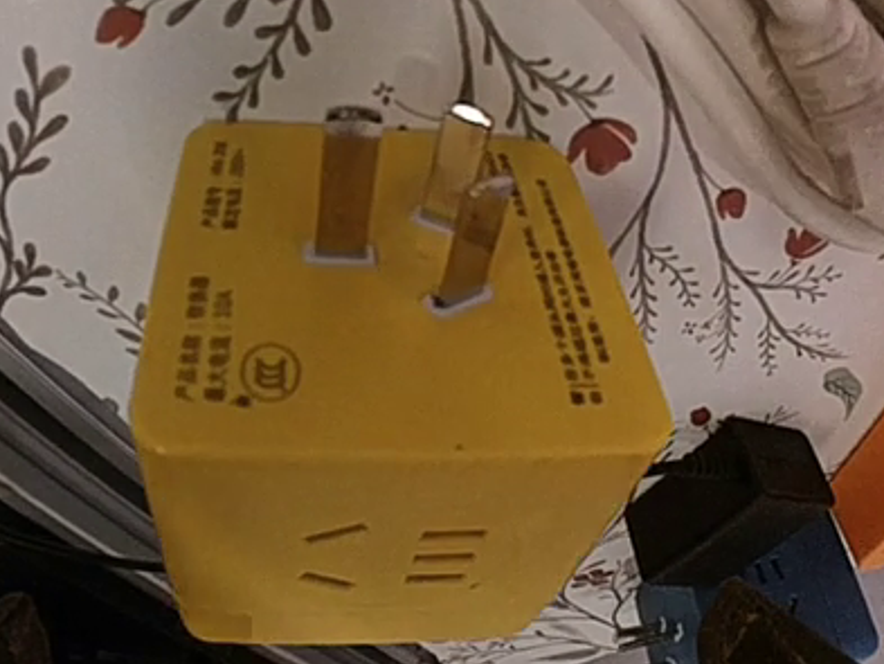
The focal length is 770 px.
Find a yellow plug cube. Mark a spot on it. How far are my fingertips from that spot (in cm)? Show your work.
Where the fingertips would meet: pixel (372, 641), depth ≈ 9.3 cm
Yellow plug cube: pixel (383, 464), depth ≈ 7.5 cm
Forward = object depth - fingertip depth = 7.5 - 9.3 = -1.8 cm
Right of the fingertips ≈ 0.1 cm
Down from the fingertips ≈ -3.1 cm
Distance = sqrt(forward^2 + right^2 + down^2) = sqrt((-1.8)^2 + 0.1^2 + (-3.1)^2) = 3.6 cm
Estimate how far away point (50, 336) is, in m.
0.145
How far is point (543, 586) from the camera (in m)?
0.100
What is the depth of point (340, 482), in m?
0.077
